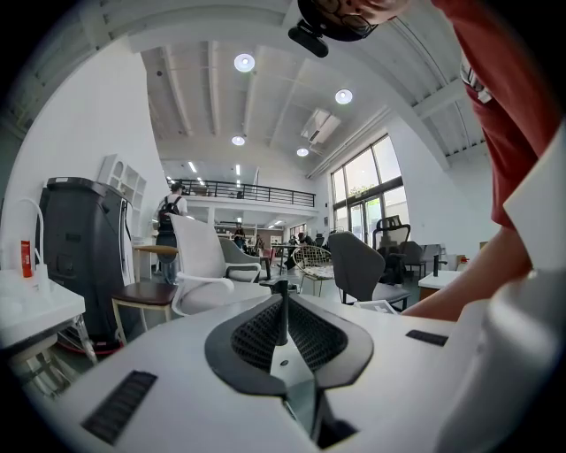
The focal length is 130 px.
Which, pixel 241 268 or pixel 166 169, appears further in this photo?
pixel 166 169

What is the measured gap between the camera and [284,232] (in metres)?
7.24

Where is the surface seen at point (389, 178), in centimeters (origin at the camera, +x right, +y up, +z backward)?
(330.3, 156.9, -334.6)

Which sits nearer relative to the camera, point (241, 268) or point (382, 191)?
point (241, 268)

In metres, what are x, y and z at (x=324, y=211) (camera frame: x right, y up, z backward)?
(1.918, 0.789, -5.991)

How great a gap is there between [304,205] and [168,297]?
6.30m

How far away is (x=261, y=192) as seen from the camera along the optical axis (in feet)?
19.30

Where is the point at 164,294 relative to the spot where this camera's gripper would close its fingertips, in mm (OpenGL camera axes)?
(-688, -322, -464)

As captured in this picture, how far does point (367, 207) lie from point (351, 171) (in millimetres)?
1734

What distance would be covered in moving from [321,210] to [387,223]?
4864 mm

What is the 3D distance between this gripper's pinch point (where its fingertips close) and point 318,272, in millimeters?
1188

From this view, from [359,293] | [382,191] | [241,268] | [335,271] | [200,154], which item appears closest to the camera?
[359,293]

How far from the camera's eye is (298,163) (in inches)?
246.69

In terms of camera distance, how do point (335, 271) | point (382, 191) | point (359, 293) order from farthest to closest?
point (382, 191) → point (335, 271) → point (359, 293)

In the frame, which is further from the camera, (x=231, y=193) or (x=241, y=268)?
(x=231, y=193)

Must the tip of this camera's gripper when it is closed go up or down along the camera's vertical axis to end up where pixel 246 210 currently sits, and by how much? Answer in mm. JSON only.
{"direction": "up", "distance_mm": 870}

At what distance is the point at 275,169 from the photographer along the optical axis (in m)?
5.95

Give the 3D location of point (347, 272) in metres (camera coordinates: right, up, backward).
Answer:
(0.402, -0.268, -0.765)

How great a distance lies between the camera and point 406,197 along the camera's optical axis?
266.8cm

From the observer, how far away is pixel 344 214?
17.305 feet

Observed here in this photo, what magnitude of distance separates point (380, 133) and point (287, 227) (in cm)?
585.1

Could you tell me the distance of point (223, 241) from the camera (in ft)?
3.32

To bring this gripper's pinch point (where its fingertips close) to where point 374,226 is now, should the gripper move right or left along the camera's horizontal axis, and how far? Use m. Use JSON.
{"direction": "right", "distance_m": 3.069}

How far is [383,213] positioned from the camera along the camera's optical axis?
3.60 m

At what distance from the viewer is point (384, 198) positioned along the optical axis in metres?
3.60

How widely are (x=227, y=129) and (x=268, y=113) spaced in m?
1.99

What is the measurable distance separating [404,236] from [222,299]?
69.19 inches
